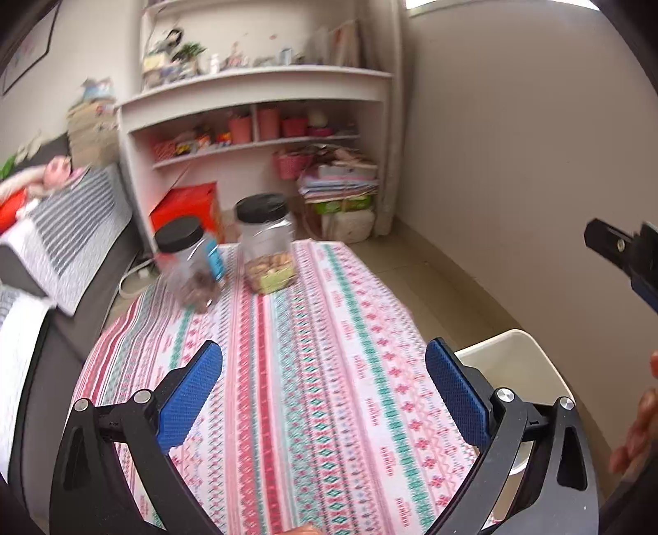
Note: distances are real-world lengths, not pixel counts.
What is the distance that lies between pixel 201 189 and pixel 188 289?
2.572ft

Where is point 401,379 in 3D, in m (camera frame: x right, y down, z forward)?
(0.109, 0.152, 0.324)

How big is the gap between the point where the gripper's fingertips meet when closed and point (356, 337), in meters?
0.272

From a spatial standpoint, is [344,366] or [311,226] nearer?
[344,366]

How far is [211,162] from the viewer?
1.101 meters

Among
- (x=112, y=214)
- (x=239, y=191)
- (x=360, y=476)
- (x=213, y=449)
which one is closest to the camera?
(x=360, y=476)

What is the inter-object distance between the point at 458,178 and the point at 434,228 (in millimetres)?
246

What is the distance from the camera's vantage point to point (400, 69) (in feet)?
2.248

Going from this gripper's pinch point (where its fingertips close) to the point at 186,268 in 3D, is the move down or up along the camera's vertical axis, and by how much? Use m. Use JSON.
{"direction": "up", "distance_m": 0.041}

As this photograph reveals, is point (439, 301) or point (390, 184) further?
point (390, 184)

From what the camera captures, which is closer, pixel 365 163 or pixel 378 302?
pixel 378 302

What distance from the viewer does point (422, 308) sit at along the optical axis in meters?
0.800

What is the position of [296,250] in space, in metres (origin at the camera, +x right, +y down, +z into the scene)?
(-0.065, -0.050, 0.588)

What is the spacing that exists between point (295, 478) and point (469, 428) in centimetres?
25.3

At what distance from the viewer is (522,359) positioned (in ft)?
1.173

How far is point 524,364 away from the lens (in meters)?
0.354

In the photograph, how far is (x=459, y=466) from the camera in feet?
0.678

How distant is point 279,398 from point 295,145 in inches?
46.47

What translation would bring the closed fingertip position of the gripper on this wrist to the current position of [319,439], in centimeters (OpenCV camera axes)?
(-0.6, 16.9, 12.9)

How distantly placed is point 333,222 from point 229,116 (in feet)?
2.211

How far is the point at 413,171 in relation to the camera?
0.979 m

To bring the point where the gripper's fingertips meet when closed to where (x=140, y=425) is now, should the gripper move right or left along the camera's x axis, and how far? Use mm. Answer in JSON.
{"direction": "left", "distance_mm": 53}

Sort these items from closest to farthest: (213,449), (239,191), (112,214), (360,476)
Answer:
(360,476), (213,449), (112,214), (239,191)

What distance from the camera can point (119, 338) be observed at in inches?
14.45

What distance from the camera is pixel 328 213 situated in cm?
103.7

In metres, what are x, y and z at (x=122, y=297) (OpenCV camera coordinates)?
(-0.848, 0.108, 0.812)

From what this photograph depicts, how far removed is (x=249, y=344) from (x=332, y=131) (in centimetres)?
101.7
